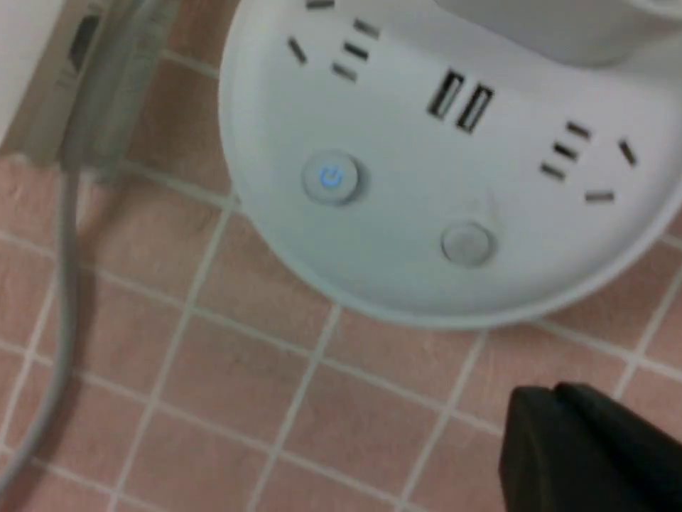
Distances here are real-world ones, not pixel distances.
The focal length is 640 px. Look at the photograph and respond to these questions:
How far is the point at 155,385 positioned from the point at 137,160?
79mm

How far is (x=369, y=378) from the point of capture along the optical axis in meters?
0.221

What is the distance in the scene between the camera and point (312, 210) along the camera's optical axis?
0.599 feet

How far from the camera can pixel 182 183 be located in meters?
0.215

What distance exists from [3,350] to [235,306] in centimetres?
8.8

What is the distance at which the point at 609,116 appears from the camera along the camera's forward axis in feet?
0.568

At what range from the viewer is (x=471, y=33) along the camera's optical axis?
0.172 m

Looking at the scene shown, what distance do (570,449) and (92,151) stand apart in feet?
0.577

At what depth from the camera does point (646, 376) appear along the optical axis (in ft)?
0.704

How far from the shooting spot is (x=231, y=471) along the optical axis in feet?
0.753

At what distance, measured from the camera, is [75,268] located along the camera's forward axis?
220 mm

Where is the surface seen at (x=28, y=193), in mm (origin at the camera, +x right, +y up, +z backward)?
(-108, 21, -220)

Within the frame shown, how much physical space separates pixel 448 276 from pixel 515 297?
20mm

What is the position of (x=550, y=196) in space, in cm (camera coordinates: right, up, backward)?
(5.7, 1.6, -17.8)

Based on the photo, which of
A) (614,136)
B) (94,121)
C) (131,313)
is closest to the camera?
(614,136)

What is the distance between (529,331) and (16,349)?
0.591ft

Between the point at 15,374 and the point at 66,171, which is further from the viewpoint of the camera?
the point at 15,374

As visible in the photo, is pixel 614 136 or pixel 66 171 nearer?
pixel 614 136

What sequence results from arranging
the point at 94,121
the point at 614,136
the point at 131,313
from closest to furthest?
the point at 614,136 < the point at 94,121 < the point at 131,313

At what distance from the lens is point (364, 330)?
0.218m

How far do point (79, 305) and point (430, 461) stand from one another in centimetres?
13.4

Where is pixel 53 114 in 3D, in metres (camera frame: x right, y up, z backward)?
(-0.086, 0.042, -0.192)

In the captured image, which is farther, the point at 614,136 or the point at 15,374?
the point at 15,374
